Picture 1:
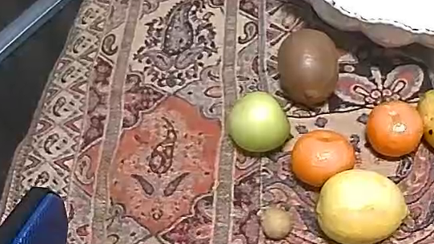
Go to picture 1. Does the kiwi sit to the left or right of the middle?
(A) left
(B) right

(B)

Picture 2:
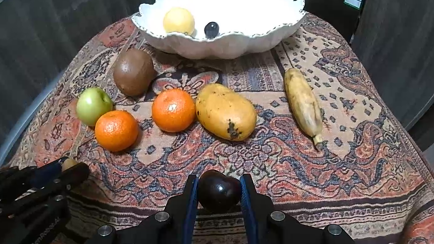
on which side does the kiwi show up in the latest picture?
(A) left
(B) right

(A)

